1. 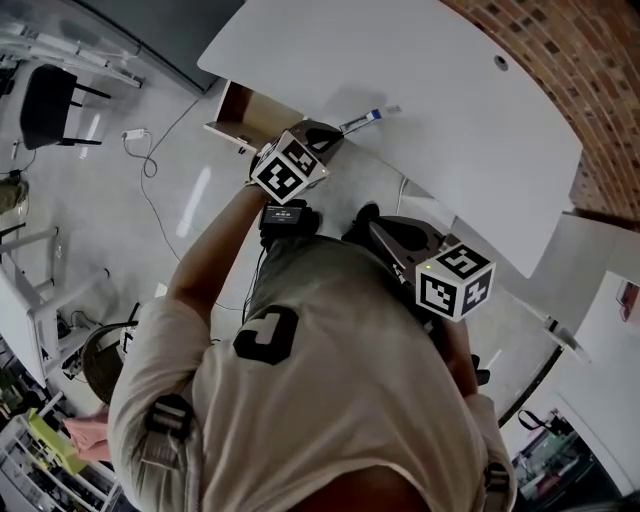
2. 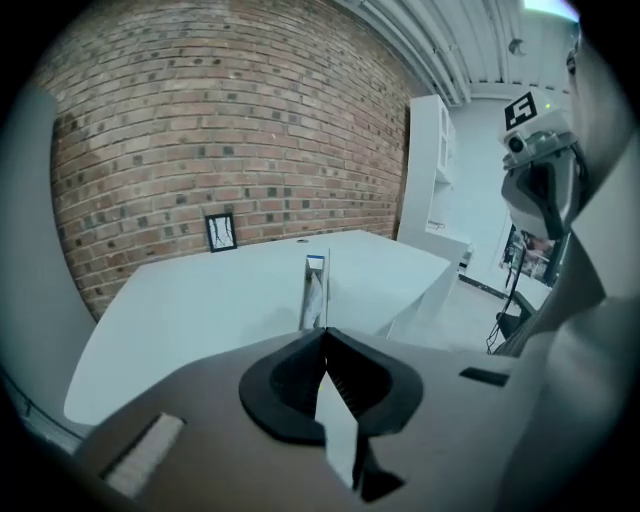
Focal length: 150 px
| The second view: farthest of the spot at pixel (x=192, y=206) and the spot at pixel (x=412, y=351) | the spot at pixel (x=192, y=206) |
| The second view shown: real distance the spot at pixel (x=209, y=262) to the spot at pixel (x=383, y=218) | 48.9 inches |
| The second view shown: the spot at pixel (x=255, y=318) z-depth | 10.7 inches |
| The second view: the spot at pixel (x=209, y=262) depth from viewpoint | 18.6 inches |
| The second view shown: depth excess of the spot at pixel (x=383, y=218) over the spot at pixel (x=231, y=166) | 28.1 inches |
